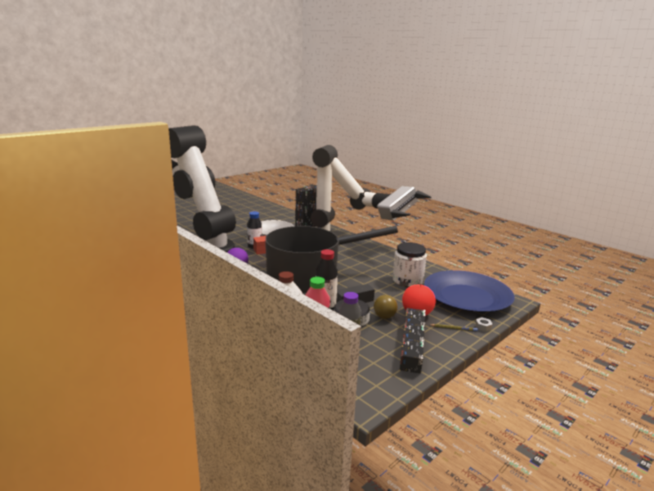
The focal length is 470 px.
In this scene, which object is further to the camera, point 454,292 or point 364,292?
point 454,292

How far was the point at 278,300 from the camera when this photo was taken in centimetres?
76.0

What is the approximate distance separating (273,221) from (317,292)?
2.367 ft

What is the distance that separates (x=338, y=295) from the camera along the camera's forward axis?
3.845 ft

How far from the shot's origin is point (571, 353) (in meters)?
2.204

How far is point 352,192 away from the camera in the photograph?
5.054 ft

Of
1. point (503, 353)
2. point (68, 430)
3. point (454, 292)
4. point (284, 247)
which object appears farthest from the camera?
point (503, 353)

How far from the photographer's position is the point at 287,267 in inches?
47.79

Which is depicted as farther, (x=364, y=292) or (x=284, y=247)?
(x=284, y=247)

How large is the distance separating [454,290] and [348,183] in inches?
19.20

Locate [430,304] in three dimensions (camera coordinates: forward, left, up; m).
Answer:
(1.112, -0.243, -0.137)

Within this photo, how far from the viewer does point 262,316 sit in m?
0.806

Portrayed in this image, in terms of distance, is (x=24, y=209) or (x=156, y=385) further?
(x=156, y=385)

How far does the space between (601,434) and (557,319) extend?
0.843 m

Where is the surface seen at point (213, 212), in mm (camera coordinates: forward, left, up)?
(1376, 329, 96)

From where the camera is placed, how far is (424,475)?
1533mm

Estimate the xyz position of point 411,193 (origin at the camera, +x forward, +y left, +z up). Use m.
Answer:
(1.464, -0.262, 0.161)

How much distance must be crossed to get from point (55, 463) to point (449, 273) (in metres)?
1.064

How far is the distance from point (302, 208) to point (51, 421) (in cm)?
112.2

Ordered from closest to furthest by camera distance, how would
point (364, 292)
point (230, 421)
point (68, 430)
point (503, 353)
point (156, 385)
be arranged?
1. point (68, 430)
2. point (156, 385)
3. point (230, 421)
4. point (364, 292)
5. point (503, 353)

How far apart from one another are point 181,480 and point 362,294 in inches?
25.92

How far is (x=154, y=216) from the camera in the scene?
0.483 m

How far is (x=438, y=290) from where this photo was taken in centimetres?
126.1
